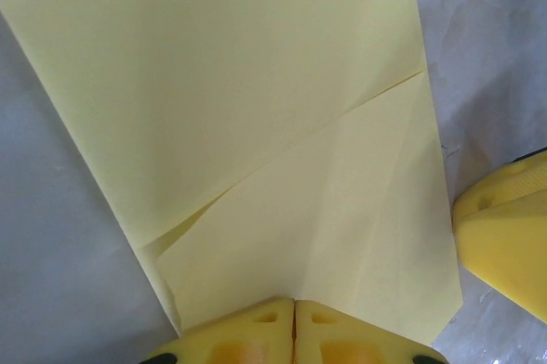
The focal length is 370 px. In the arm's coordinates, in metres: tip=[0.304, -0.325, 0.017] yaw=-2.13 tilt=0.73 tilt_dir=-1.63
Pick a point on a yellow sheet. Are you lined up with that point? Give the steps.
Yellow sheet: at (209, 84)
Going straight down, the gripper lands at: (290, 315)
Gap right in the picture ≈ -0.021 m
Gap up in the picture ≈ 0.056 m
Picture right, in the arm's axes = (cos(yaw), sin(yaw)) = (cos(-2.13), sin(-2.13)) = (-0.531, -0.848)
Picture up, in the arm's axes = (-sin(yaw), cos(yaw)) = (0.848, -0.531)
Move = gap right × picture right + gap up × picture up = -0.021 × (-0.531, -0.848) + 0.056 × (0.848, -0.531) = (0.059, -0.012) m
New position = tip + move = (0.304, -0.325) + (0.059, -0.012) = (0.363, -0.337) m
Distance to move = √(0.059² + (-0.012)²) = 0.060 m
Lined up (within 0.02 m)? 0.060 ≥ 0.02, so no
